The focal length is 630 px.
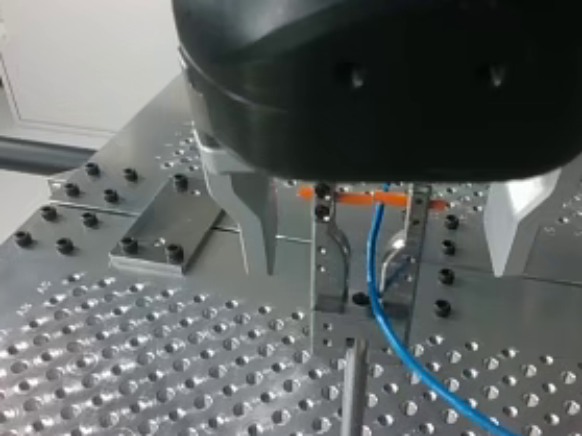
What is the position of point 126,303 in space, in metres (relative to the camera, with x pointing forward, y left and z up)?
(0.379, 0.096, -0.050)

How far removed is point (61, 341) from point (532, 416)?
0.252 m

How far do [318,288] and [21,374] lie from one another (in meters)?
0.213

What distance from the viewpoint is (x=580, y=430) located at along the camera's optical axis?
0.980ft

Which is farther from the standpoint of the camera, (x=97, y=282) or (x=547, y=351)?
(x=97, y=282)

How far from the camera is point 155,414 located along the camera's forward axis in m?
0.314

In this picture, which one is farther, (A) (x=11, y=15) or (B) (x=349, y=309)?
(A) (x=11, y=15)

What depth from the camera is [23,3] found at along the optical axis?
5.799 feet

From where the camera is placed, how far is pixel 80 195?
1.553ft

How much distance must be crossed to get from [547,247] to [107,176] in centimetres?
32.5

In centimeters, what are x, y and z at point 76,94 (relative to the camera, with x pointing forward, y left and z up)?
(189.7, 61.8, 35.5)

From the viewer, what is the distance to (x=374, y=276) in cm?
19.6

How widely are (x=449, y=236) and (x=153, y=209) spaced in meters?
0.206

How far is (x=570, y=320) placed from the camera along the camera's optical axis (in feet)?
1.183

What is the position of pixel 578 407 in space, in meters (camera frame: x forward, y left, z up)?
(0.310, -0.145, -0.096)

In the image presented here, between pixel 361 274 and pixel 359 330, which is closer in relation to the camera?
pixel 359 330

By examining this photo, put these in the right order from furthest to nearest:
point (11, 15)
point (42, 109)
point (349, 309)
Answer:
point (42, 109) → point (11, 15) → point (349, 309)

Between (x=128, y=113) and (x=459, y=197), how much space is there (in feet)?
5.116

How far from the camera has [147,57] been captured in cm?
175.6

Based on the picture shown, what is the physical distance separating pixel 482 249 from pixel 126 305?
0.752 ft

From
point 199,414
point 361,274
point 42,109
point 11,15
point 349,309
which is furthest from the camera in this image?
point 42,109

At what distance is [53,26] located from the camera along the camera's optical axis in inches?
70.19

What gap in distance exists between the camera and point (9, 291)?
390mm
